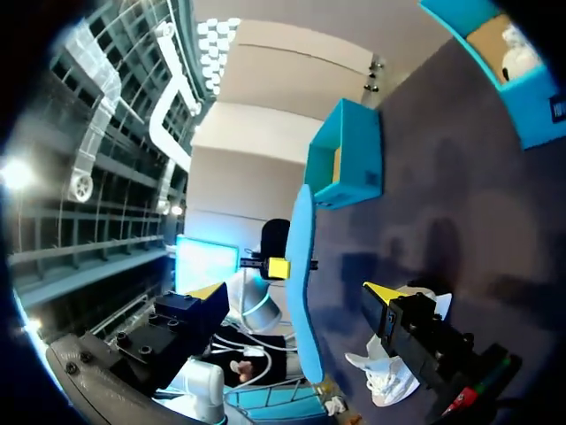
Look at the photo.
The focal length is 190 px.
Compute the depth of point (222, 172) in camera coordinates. approximately 172 centimetres
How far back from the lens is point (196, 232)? approximately 190 centimetres
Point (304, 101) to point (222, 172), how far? approximately 127 centimetres
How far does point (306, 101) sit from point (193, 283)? approximately 238 centimetres
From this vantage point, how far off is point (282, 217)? approximately 206 centimetres
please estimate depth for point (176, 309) approximately 6 centimetres
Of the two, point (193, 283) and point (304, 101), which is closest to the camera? point (193, 283)
